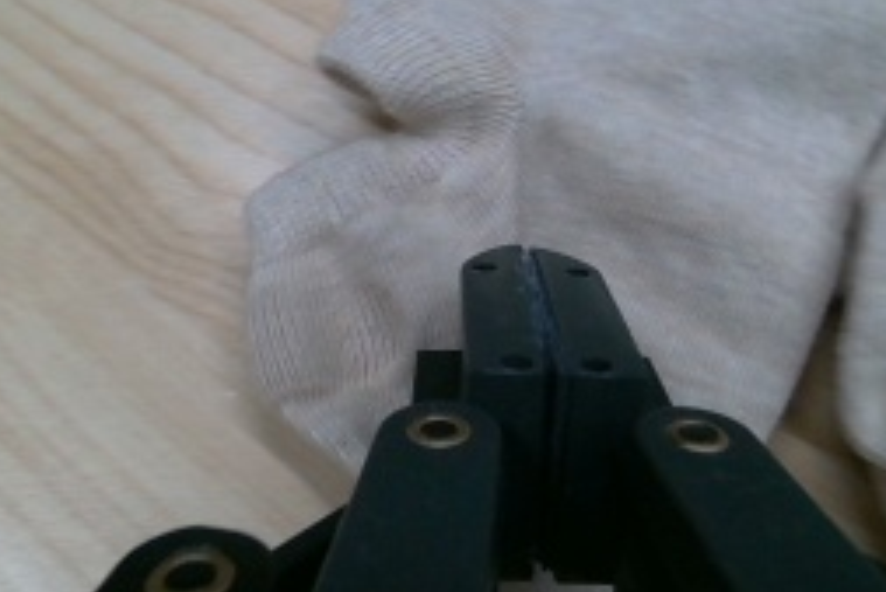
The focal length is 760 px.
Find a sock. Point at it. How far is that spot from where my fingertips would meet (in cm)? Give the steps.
Where the fingertips would meet: at (521, 331), depth ~ 11.2 cm
Sock: at (639, 99), depth ~ 11.0 cm
Ahead = object depth - fingertip depth = 11.0 - 11.2 = -0.2 cm
Right of the fingertips ~ 1.7 cm
Down from the fingertips ~ -3.4 cm
Distance = sqrt(ahead**2 + right**2 + down**2) = sqrt((-0.2)**2 + 1.7**2 + (-3.4)**2) = 3.8 cm
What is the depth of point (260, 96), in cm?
13.2
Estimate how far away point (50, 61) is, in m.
0.132
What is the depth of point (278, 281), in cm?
9.8
